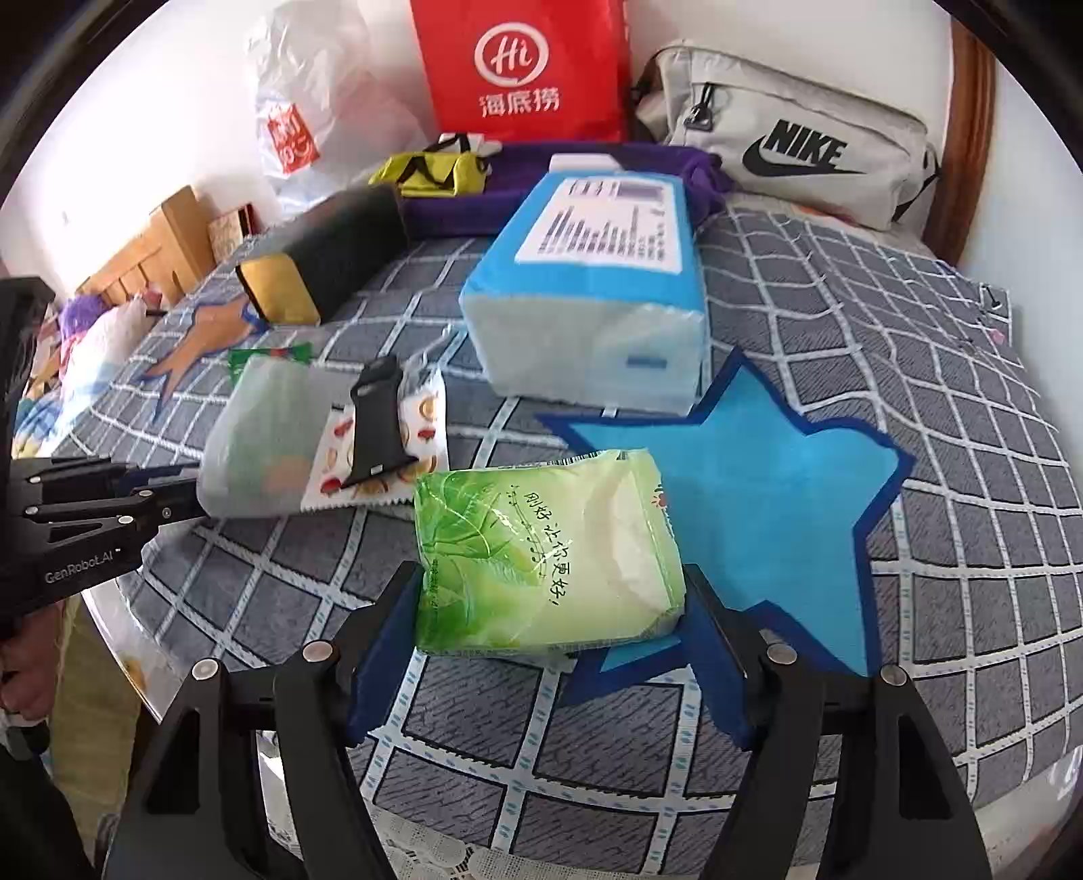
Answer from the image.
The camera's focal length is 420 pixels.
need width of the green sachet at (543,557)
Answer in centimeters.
approximately 6.9 centimeters
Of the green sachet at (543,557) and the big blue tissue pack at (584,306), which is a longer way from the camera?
the big blue tissue pack
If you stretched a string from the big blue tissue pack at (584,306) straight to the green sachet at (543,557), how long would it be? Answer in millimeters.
approximately 84 millimeters
